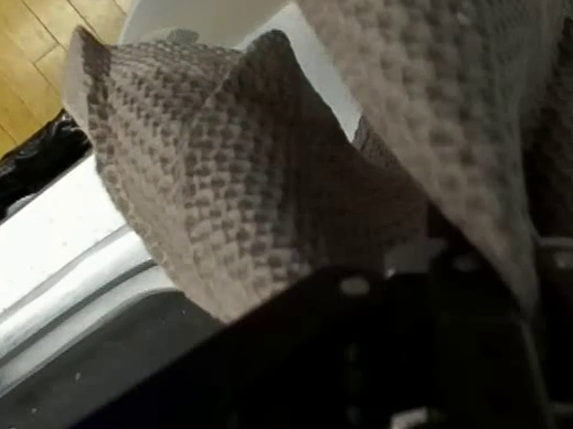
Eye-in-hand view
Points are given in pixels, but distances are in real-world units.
Going straight from the spot at [169, 24] to the spot at [36, 100] covers 109.9 cm.
Going straight from the spot at [103, 221] to the spot at [115, 375] covers 23.2 cm.
Going straight from the spot at [288, 15] to the spot at [469, 158] covers 27.9 cm.
Judging by eye, the spot at [103, 221] is 44.8 cm from the camera.
Of the spot at [115, 375] and the spot at [469, 158], the lower depth value goes to the spot at [469, 158].
Ranking the spot at [169, 24] and the spot at [36, 100] by depth, the farther comes out as the spot at [36, 100].
The z-distance from the camera to the spot at [125, 265] is 45.3 cm.
Measured from the camera, the spot at [288, 15] is 39.1 cm away.
